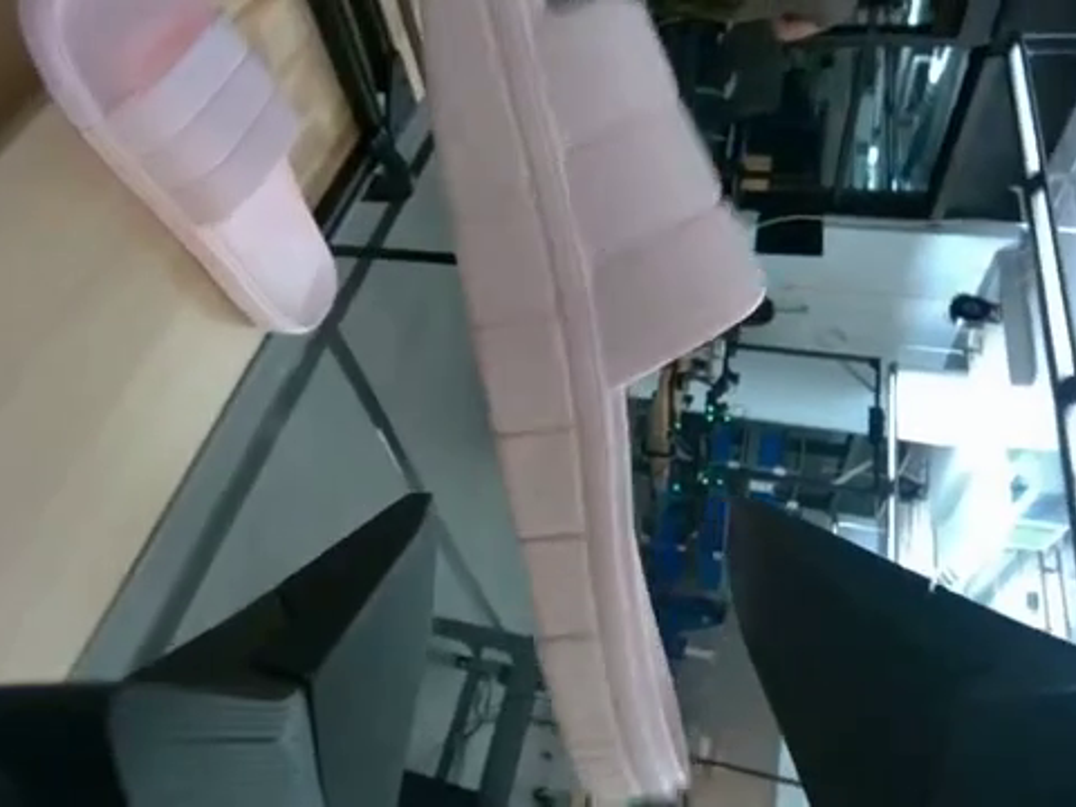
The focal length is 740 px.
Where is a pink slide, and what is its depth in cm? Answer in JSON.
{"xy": [153, 70], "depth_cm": 34.0}
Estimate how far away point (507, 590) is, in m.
4.111
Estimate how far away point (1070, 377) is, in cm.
280.0
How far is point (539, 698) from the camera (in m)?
2.819
